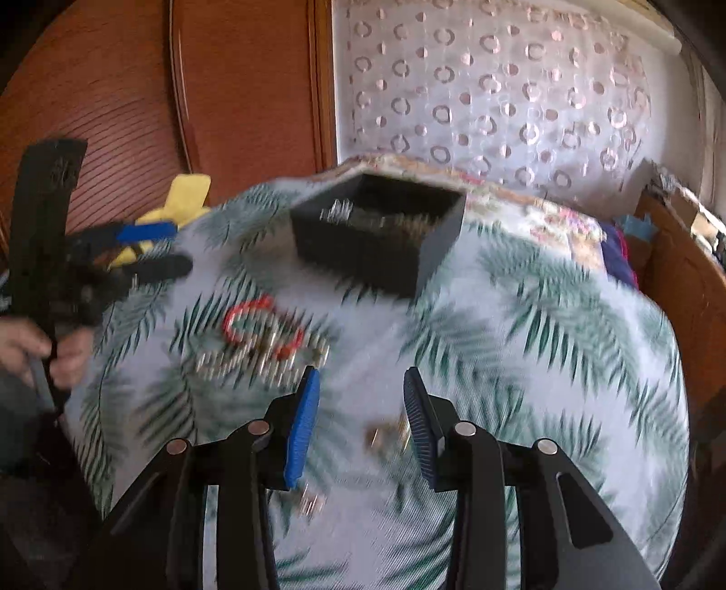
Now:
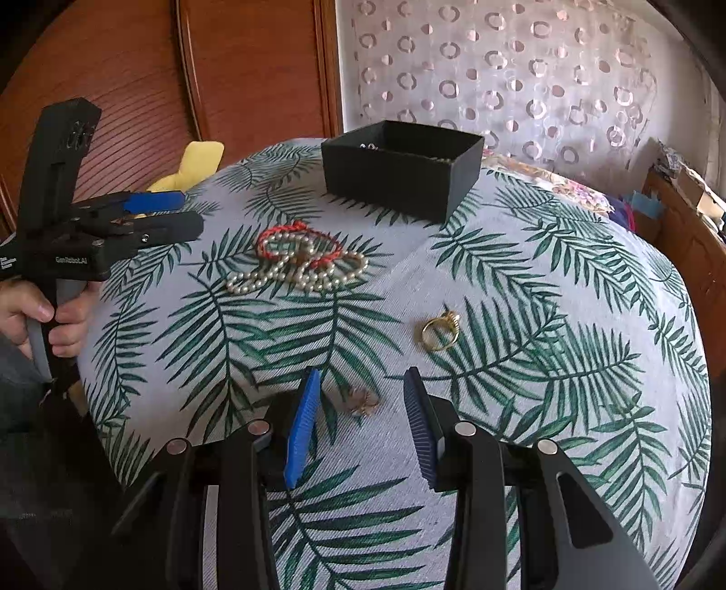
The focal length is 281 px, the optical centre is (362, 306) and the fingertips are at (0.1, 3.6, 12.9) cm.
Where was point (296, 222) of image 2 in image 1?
[263, 296]
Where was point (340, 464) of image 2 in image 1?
[293, 549]
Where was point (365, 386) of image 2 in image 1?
[316, 487]
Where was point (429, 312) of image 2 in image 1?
[385, 411]
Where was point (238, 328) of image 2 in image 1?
[205, 415]
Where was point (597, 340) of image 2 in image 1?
[564, 428]
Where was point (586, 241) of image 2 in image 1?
[568, 309]
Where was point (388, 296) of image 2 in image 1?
[346, 391]
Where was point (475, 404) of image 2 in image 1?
[418, 507]
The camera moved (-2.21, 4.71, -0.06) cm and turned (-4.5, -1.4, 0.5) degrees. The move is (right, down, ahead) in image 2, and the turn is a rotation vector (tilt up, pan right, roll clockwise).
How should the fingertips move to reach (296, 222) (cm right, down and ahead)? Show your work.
In image 1: (263, 296)
Lens distortion: too large to triangulate
Depth by eye ≈ 22.5 cm
Right of the camera ≈ -5.6 cm
Down from the camera ≈ -7.1 cm
Offset = (right, down, depth) - fingertips = (-5.6, -7.1, 22.5) - (0.1, 3.6, 12.9) = (-5.7, -10.7, 9.6) cm
Between the fingers? no
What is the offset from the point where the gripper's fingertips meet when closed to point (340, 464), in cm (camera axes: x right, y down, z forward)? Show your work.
In image 1: (293, 549)
Lens distortion: too large to triangulate
Depth by eye ≈ 11.0 cm
Right of the camera ≈ -0.9 cm
Down from the camera ≈ 7.0 cm
Offset = (right, down, depth) - fingertips = (-0.9, 7.0, 11.0) - (0.1, 3.6, 12.9) = (-1.0, 3.4, -1.9) cm
Between the fingers? no
